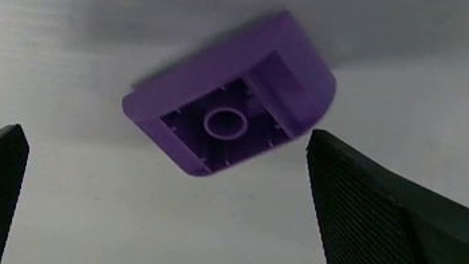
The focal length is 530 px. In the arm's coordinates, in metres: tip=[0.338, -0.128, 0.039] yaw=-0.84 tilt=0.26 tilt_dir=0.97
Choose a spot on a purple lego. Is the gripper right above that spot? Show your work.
Purple lego: at (260, 87)
Going straight down, the gripper lands at: (169, 109)
Gap right in the image ~ 0.027 m
Gap up in the image ~ 0.012 m
Image right, in the arm's axes = (cos(yaw), sin(yaw)) = (cos(-0.84), sin(-0.84)) = (0.667, -0.745)
Image up, in the arm's axes = (-sin(yaw), cos(yaw)) = (0.745, 0.667)
Move = gap right * image right + gap up * image up = 0.027 * (0.667, -0.745) + 0.012 * (0.745, 0.667) = (0.027, -0.012) m
Target = tip + move = (0.338, -0.128) + (0.027, -0.012) = (0.365, -0.140) m
Length of the move = sqrt(0.027**2 + (-0.012)**2) = 0.030 m
Lined up (within 0.02 m)? 0.030 >= 0.02, so no
